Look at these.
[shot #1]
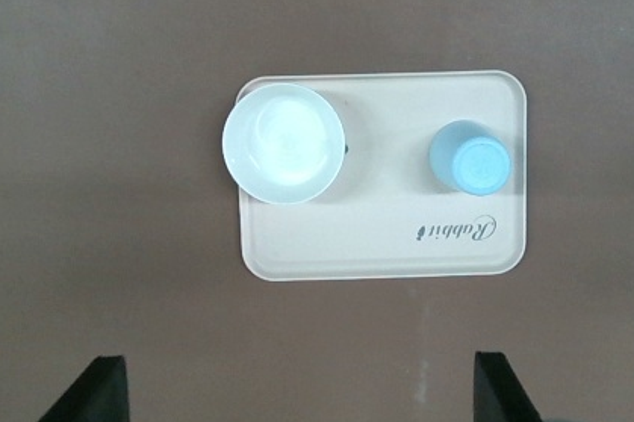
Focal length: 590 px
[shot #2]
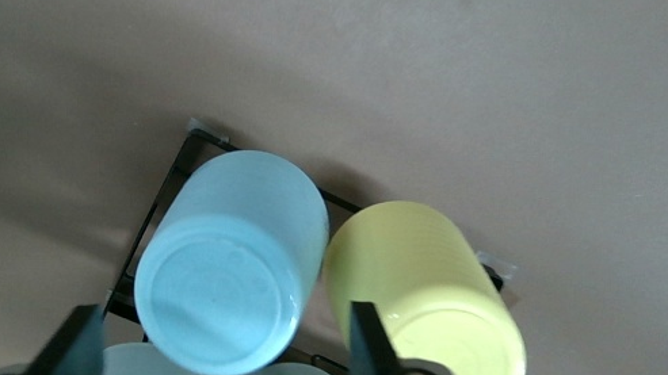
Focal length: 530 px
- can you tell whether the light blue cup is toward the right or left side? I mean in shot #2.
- left
